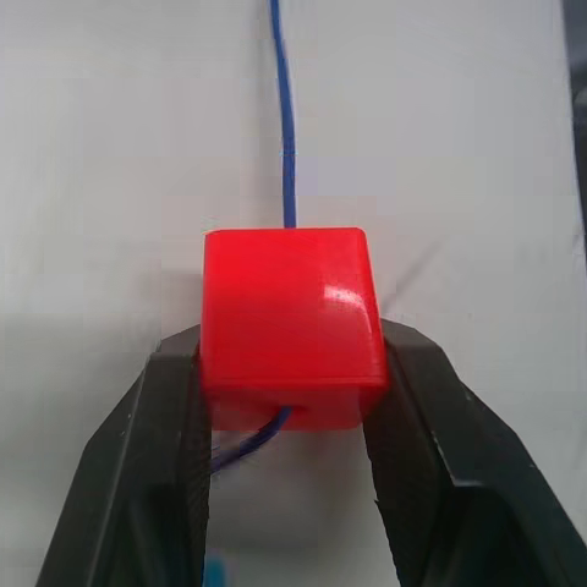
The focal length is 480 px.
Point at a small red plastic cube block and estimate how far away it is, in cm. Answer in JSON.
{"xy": [292, 336], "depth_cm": 7.8}
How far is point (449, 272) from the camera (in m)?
0.11
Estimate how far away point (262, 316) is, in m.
0.08
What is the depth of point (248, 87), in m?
0.12
